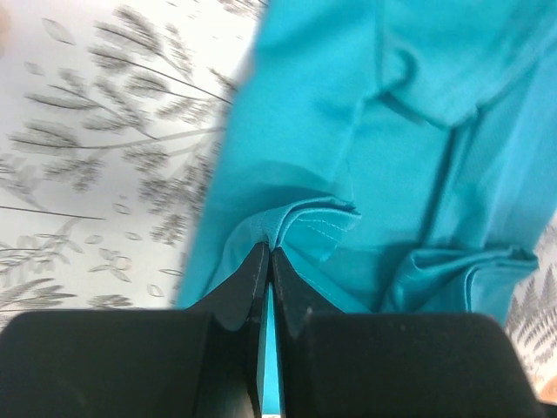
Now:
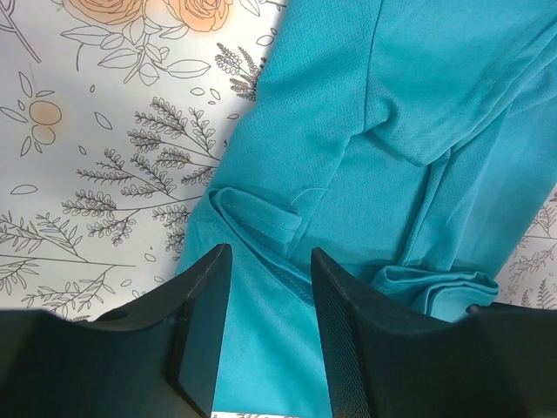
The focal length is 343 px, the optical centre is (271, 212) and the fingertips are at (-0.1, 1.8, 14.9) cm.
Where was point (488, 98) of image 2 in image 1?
[519, 41]
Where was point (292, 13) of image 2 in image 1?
out of view
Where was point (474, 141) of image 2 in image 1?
[504, 95]
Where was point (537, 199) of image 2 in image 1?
out of view
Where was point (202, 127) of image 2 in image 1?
[181, 47]
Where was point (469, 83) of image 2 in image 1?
[496, 24]
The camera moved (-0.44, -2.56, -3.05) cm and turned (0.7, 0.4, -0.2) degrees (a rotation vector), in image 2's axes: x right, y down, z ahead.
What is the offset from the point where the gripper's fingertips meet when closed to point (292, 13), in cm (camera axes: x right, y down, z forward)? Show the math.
In image 1: out of view, so can't triangulate
Depth ≈ 16.0 cm
Right of the camera = (x − centre x) × depth / focal length = (292 − 271) × 16.0 / 343 = 1.0 cm
Down from the camera = (y − centre y) × depth / focal length = (13 − 212) × 16.0 / 343 = -9.3 cm
Offset = (right, down, depth) − fingertips = (1.0, -9.3, 16.0) − (-0.1, 1.8, 14.9) = (1.1, -11.1, 1.1) cm
If I closed now, would that point be between the fingertips? no
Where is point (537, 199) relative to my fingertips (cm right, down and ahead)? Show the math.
In image 1: out of view, so can't triangulate
Depth ≈ 24.1 cm
Right of the camera ≈ 19.0 cm
Down from the camera ≈ -0.9 cm
Offset = (right, down, depth) − fingertips = (19.0, -0.9, 24.1) − (-0.1, 1.8, 14.9) = (19.1, -2.7, 9.2) cm
If I closed now, would that point be between the fingertips? no
